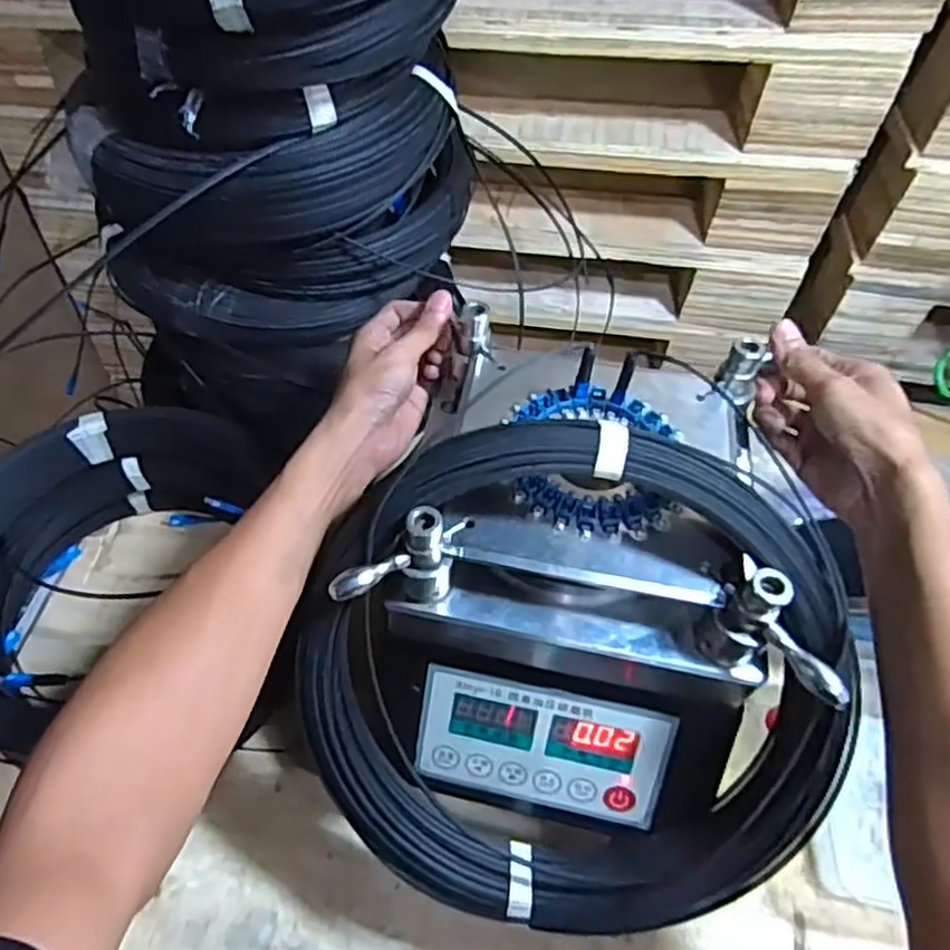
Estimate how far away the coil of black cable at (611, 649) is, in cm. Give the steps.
Opposite edges: (296, 677), (860, 677)
True size ~ 31.7 cm
Size in pixels = 860 - 296 = 564 px
Focal length ~ 730 px
Depth = focal length * true size / size in pixels = 730 * 31.7 / 564 = 41.0 cm
